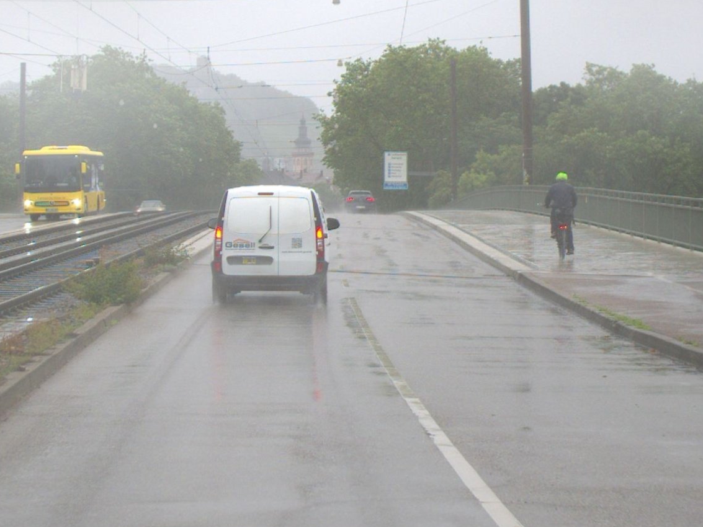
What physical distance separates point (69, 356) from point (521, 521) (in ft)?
31.0

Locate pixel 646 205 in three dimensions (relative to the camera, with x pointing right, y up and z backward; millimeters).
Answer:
(8090, 1583, -58779)

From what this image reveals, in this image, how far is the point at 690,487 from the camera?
39.1 ft

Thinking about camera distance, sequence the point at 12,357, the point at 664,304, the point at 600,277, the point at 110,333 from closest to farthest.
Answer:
the point at 12,357 → the point at 110,333 → the point at 664,304 → the point at 600,277

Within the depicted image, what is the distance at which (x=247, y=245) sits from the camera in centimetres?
3101

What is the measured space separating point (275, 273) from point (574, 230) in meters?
14.8

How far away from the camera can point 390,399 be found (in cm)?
1651

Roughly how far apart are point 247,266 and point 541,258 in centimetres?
1350

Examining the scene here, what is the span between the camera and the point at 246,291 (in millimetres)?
31172

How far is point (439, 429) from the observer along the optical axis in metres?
14.6

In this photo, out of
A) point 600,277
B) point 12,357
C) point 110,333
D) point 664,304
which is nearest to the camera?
point 12,357

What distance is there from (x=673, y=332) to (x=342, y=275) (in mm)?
8060

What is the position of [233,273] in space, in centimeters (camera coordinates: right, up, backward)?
(-172, -15, -3103)

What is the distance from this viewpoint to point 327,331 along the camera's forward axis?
31196mm

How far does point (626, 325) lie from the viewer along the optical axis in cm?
2706

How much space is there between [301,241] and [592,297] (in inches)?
170

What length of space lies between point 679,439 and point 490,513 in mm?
3796

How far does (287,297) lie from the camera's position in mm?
31300

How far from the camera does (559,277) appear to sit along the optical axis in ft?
120

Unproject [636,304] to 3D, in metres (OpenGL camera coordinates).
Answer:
(3.87, -0.55, -29.15)

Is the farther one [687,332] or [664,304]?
[664,304]

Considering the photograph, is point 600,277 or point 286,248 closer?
point 286,248
